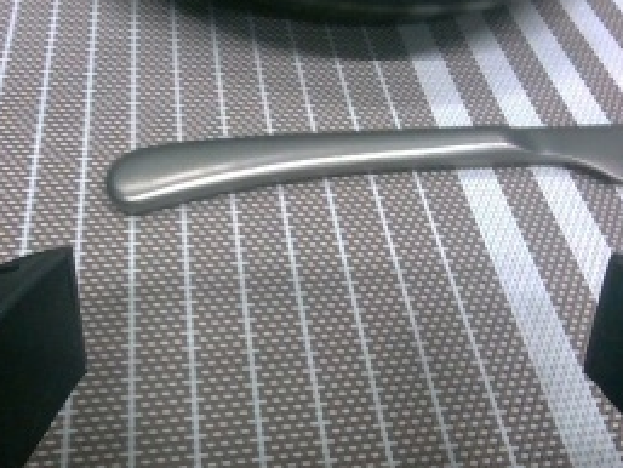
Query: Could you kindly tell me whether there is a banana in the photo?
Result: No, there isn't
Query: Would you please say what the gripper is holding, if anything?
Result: It isn't holding anything
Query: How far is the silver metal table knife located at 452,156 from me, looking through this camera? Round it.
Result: Approx. 6 inches
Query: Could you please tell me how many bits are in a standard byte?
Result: Eight bits
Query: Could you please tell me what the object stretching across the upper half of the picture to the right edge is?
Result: A metal table knife
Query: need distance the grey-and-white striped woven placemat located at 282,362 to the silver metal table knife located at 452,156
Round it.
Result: Approx. 3 inches
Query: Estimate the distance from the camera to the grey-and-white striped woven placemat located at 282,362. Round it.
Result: Approx. 4 inches
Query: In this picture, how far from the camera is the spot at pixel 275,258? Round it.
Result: Approx. 5 inches
